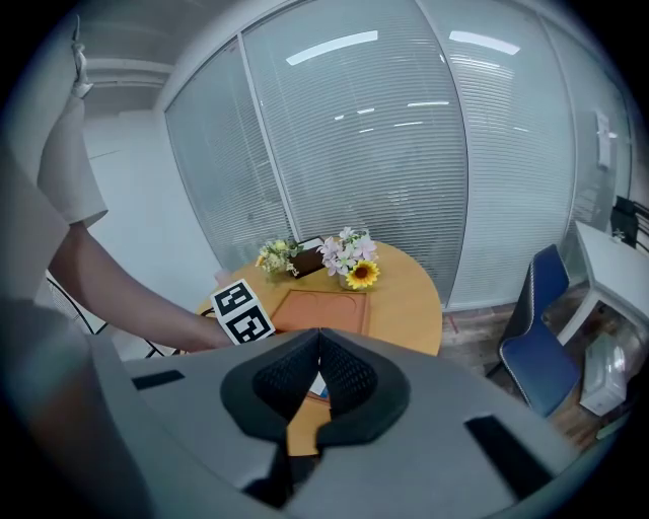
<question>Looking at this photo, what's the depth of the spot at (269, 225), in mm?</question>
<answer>1102</answer>
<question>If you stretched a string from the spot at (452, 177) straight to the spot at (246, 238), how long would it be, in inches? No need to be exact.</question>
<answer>59</answer>
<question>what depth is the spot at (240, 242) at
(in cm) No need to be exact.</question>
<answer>129</answer>
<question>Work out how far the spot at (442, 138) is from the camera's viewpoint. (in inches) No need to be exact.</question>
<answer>21</answer>
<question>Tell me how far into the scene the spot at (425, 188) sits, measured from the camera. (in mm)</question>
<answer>703</answer>
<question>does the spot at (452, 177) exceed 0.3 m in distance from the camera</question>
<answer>Yep</answer>
